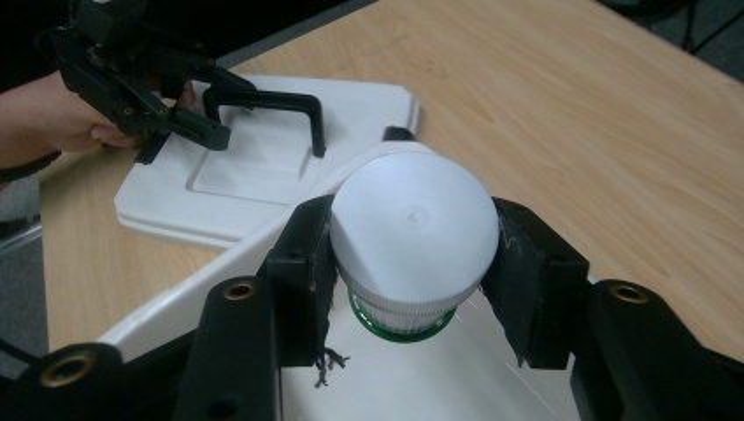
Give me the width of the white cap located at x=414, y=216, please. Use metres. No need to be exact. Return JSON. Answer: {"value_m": 0.04}
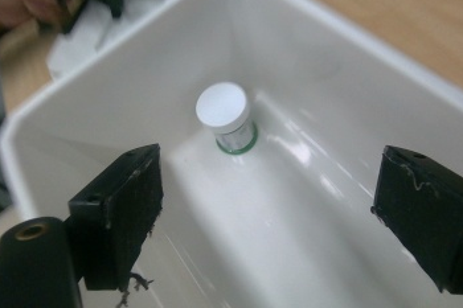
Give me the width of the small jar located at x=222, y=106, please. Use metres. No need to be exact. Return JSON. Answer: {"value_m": 0.03}
